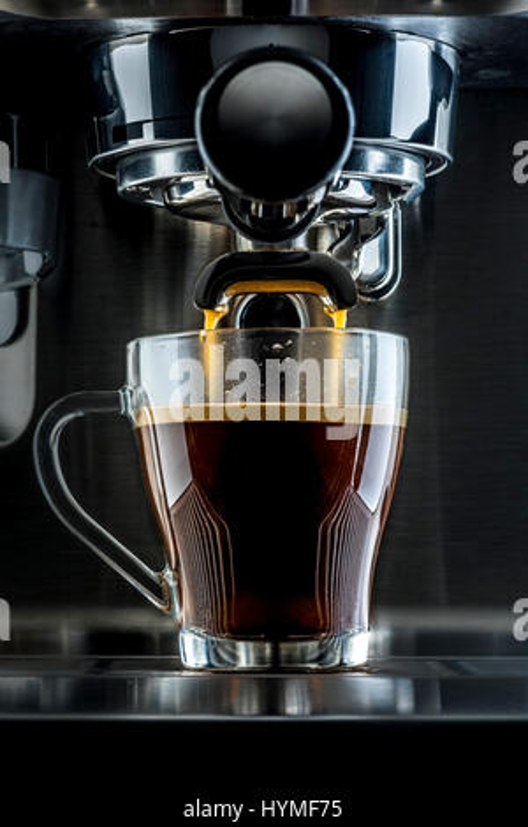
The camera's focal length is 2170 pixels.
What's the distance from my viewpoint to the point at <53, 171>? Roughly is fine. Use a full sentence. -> The estimated depth of the point at <53, 171> from the camera is 636 millimetres.
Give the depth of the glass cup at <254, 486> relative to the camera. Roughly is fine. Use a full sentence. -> Looking through the camera, the glass cup at <254, 486> is about 569 millimetres away.
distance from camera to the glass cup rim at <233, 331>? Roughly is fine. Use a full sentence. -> The glass cup rim at <233, 331> has a depth from the camera of 574 millimetres.
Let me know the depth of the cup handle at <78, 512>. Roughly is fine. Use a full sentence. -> In camera coordinates, the cup handle at <78, 512> has a depth of 597 millimetres.
